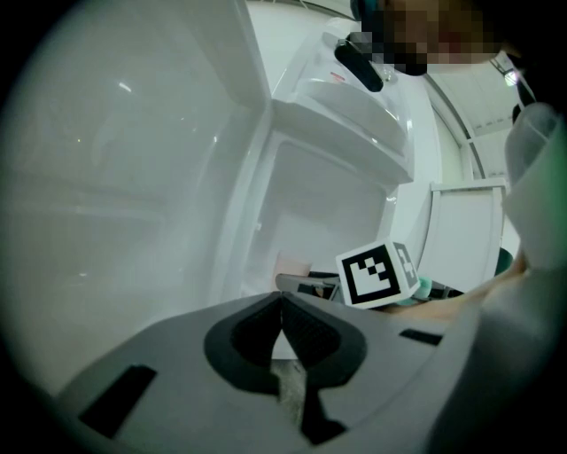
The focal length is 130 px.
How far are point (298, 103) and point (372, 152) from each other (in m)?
0.14

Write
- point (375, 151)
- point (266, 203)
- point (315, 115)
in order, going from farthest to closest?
point (266, 203) → point (375, 151) → point (315, 115)

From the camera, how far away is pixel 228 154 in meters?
0.13

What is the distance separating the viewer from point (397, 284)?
3.86 inches

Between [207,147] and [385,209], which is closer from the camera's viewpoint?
[207,147]

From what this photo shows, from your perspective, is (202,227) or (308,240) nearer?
(202,227)

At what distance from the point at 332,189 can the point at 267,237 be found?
8.65 inches

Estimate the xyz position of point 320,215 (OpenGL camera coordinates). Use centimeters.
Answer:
(10.7, 3.1, -37.5)

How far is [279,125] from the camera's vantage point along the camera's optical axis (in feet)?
0.57

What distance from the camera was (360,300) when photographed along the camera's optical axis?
117mm

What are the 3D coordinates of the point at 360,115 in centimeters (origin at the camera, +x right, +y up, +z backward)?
(11.1, 15.9, -14.3)

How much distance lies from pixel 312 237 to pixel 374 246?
0.821ft

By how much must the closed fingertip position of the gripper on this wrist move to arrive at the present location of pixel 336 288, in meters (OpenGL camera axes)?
(0.054, -0.019, -0.033)

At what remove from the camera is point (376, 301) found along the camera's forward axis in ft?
0.34

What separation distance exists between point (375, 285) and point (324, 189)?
286 millimetres

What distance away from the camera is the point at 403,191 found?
51.2 centimetres

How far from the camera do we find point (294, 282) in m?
0.19

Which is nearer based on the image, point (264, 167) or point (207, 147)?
point (207, 147)

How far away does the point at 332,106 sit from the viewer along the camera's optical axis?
142mm

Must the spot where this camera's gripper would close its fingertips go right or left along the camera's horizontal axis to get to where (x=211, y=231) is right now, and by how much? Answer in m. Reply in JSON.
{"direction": "left", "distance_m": 0.088}

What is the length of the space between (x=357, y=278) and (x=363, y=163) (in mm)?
198

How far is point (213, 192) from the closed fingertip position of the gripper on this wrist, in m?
0.12

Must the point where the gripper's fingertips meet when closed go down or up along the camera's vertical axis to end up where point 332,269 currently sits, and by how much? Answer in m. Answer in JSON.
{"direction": "down", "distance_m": 0.076}

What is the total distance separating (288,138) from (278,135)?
16 millimetres

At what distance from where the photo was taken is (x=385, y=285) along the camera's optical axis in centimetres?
10.6

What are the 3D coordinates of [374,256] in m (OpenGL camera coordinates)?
(0.097, -0.032, -0.125)

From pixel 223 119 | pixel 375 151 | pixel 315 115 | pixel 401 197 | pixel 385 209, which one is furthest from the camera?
pixel 401 197
